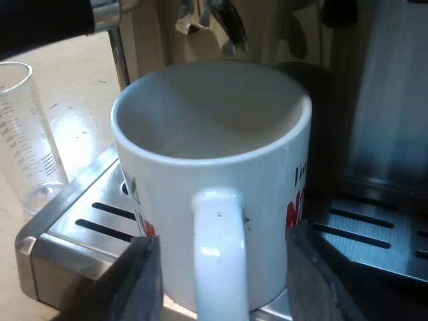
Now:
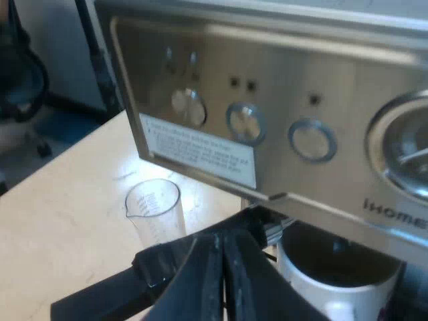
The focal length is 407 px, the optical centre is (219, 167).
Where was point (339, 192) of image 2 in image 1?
out of view
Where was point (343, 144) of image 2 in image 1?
out of view
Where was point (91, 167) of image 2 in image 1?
out of view
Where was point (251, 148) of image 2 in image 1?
out of view
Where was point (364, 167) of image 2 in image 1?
out of view
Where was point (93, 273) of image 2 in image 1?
out of view
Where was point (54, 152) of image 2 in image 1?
out of view
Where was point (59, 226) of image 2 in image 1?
out of view
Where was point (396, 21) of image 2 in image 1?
out of view
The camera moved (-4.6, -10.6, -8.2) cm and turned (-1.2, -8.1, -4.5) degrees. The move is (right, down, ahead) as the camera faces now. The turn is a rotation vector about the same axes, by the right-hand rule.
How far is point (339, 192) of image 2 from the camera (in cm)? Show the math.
In image 1: out of view, so can't triangulate
Estimated depth ≈ 17.1 cm
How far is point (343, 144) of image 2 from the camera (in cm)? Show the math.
In image 1: out of view, so can't triangulate
Estimated depth ≈ 15.6 cm
